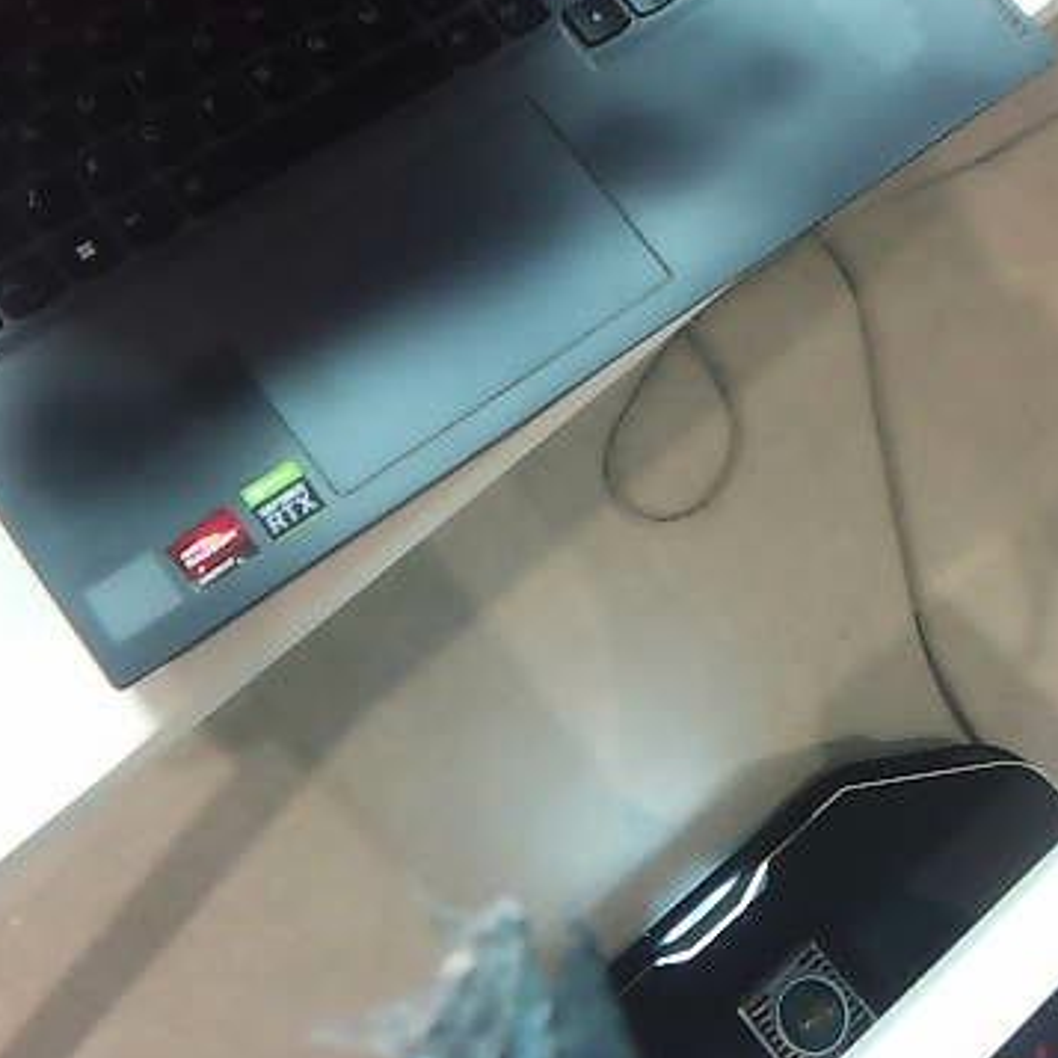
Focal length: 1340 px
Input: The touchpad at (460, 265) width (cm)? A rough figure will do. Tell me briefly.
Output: Side to side, the width of the touchpad at (460, 265) is about 8cm.
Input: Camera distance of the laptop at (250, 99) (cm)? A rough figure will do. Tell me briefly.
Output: The distance from the camera to the laptop at (250, 99) is 41cm.
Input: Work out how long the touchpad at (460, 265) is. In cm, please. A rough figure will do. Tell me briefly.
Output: The length of the touchpad at (460, 265) is about 12cm.
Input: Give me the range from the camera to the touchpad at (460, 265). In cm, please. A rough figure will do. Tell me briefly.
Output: The touchpad at (460, 265) lies at roughly 41cm from the camera.
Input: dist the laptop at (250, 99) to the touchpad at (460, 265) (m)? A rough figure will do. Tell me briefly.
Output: The distance from the laptop at (250, 99) to the touchpad at (460, 265) is 0.08m.
